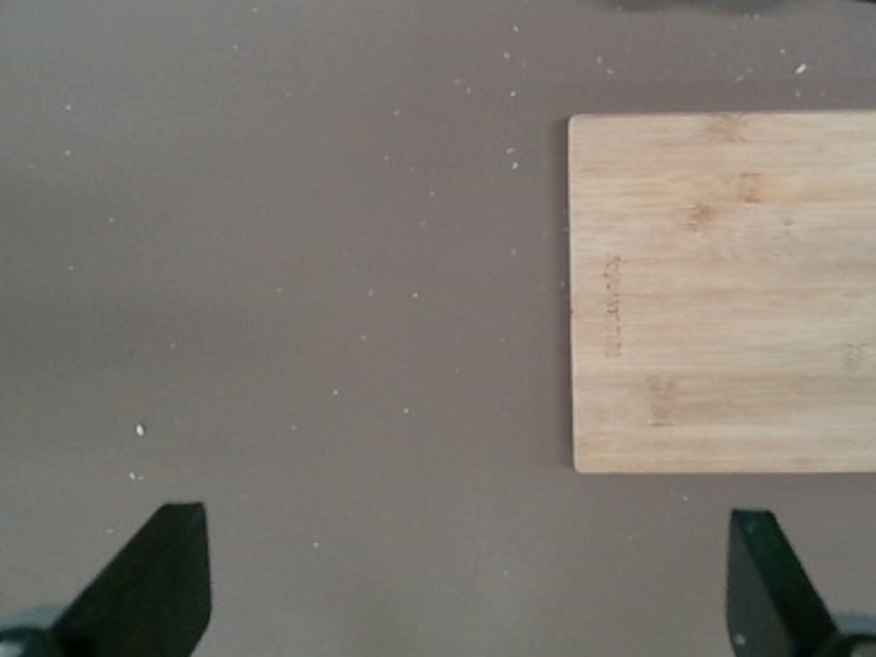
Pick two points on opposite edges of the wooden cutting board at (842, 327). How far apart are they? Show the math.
Physical size ≈ 23.6 cm
Edge pixels: (842, 112), (842, 471)
Size in pixels = 471 − 112 = 359 px
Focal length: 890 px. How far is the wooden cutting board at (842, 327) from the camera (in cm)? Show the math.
Distance from the camera = focal length × physical size ÷ size in pixels = 890 × 23.6 ÷ 359 = 58.5 cm
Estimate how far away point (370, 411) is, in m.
0.599
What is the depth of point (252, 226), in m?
0.573
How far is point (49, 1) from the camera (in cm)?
54.6
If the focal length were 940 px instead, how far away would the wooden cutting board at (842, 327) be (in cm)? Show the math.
Distance from the camera = focal length × physical size ÷ size in pixels = 940 × 23.6 ÷ 359 = 61.8 cm
